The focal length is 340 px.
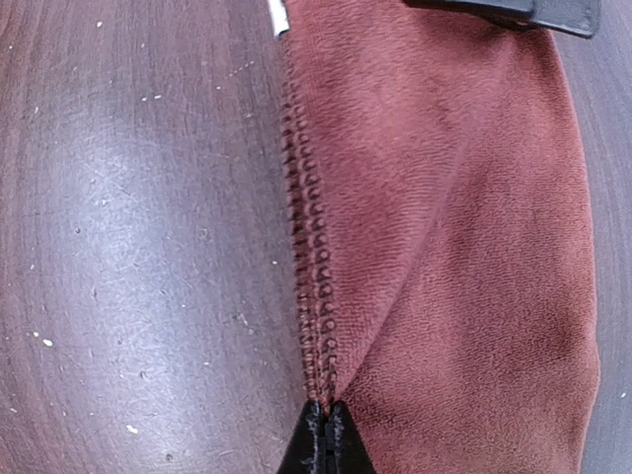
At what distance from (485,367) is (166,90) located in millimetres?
169

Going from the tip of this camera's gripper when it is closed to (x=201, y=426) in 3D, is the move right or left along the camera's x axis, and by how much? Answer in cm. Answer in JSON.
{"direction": "left", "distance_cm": 4.7}

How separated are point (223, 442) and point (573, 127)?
0.211 m

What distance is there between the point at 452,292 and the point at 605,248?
102mm

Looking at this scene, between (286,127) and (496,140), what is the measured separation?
86 millimetres

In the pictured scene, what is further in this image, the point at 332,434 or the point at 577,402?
the point at 577,402

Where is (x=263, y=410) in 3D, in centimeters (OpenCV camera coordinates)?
(-2.1, 6.5, 11.1)

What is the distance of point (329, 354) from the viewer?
0.111m

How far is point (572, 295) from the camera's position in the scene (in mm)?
121

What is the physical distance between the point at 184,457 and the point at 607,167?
249 mm

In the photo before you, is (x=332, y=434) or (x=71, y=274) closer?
(x=332, y=434)

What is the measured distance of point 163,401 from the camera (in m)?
0.108

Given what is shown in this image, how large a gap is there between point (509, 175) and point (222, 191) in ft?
0.372

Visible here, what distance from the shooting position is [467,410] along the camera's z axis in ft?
0.383

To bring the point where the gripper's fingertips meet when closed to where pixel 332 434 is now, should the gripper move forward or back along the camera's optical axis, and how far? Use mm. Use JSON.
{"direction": "back", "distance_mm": 18}

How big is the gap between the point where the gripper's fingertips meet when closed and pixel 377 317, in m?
0.038

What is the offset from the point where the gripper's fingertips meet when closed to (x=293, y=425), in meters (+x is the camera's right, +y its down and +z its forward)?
(-0.012, 0.017, 0.020)

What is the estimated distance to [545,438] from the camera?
4.71 inches

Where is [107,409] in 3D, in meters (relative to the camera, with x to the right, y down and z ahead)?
(-0.087, 0.071, 0.105)

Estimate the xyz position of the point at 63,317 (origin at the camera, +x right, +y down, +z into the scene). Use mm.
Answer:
(-103, 33, 105)

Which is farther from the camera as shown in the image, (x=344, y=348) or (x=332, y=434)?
(x=344, y=348)

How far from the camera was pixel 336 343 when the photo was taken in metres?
0.112

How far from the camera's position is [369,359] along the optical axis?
0.113 m

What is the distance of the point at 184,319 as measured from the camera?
0.361 ft

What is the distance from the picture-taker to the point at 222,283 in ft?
0.368
